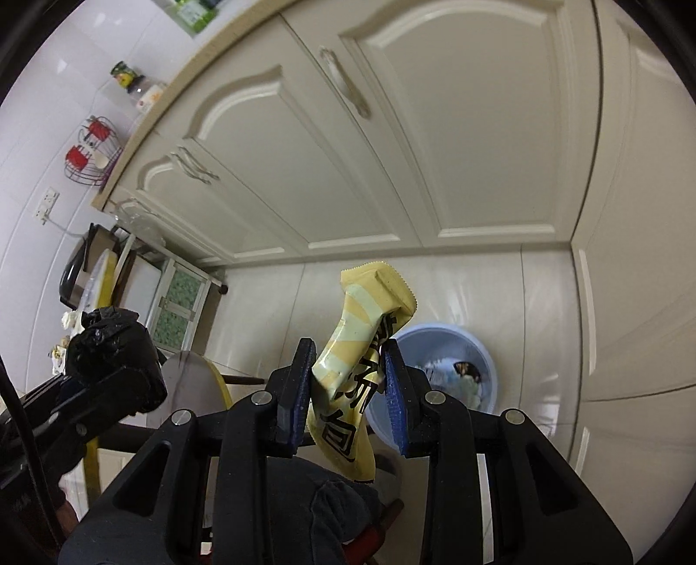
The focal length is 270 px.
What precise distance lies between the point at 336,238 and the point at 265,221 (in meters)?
0.230

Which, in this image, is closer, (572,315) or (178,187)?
(572,315)

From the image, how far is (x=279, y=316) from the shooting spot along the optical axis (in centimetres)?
104.8

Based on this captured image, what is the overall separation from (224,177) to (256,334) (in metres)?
0.681

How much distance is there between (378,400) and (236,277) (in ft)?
3.352

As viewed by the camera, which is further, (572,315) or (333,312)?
(333,312)

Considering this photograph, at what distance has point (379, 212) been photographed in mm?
656

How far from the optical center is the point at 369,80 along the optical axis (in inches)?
12.76

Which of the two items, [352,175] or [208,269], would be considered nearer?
[352,175]

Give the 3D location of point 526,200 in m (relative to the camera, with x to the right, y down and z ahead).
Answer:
(0.399, -0.176, 0.476)

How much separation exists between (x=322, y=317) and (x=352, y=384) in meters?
0.858

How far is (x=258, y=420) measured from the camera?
6.5 cm

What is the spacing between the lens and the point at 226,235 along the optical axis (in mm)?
944

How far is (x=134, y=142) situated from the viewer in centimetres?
47.1

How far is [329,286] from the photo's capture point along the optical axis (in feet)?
3.226

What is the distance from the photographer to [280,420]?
69mm

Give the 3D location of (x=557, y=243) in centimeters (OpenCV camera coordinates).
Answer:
(61.8, -10.6, 59.8)

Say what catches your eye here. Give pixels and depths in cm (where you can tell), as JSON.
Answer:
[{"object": "yellow snack wrapper", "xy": [352, 343], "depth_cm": 9.8}, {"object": "black bag", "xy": [108, 343]}, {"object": "kettle", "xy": [75, 271]}, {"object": "small green-fronted stand", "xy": [178, 299], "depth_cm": 105.8}, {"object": "bin", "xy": [483, 352], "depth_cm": 45.5}]
